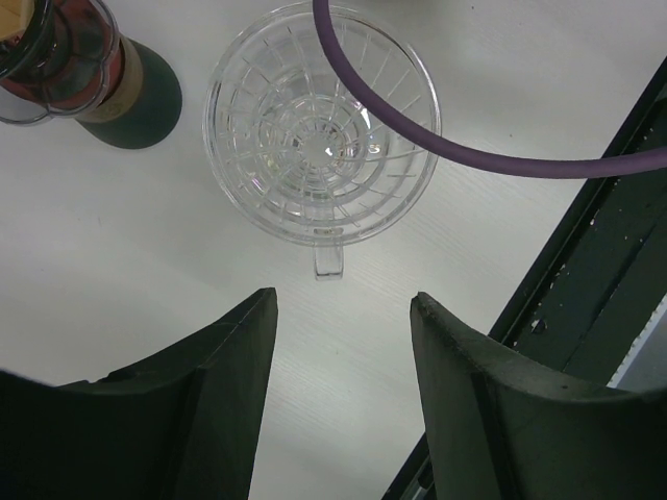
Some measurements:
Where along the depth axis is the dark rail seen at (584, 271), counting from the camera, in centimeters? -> 42.2 centimeters
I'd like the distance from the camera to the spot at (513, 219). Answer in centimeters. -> 41.1 centimeters
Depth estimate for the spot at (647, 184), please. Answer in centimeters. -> 41.8 centimeters
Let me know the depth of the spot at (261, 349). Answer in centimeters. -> 12.6 centimeters
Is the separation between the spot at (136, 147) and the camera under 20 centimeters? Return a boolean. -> false
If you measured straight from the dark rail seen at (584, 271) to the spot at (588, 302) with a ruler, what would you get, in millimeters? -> 34 millimeters
